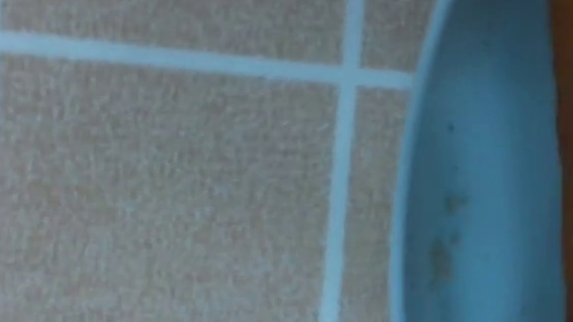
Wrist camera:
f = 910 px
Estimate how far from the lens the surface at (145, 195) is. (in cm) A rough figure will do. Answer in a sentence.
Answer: It's 13 centimeters away.
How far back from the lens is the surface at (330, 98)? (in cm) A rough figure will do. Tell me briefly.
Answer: Around 14 centimeters.
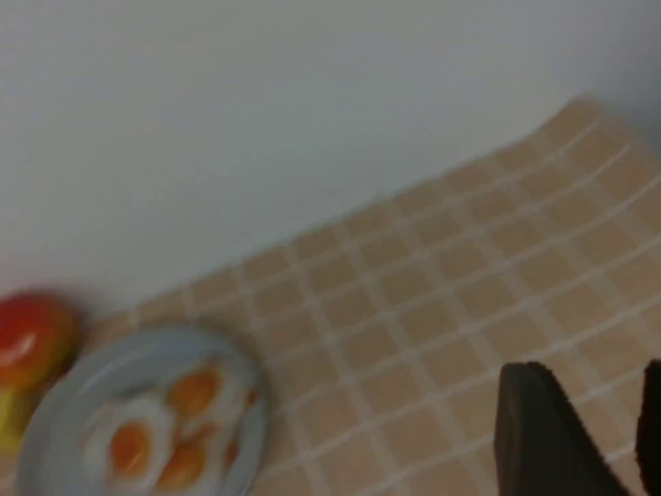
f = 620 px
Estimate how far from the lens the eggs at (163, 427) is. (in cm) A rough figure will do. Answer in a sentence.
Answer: It's 45 centimeters away.
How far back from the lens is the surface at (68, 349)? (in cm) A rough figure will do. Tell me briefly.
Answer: Around 50 centimeters.
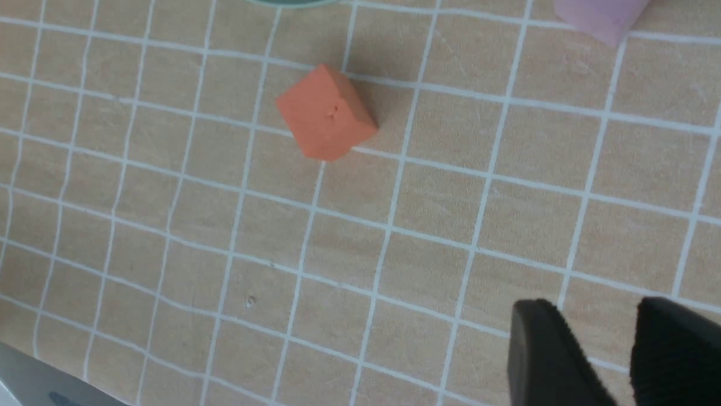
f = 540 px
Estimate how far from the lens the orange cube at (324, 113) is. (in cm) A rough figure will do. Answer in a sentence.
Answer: It's 28 centimeters away.
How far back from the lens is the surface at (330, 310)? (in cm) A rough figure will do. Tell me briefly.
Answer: Around 32 centimeters.
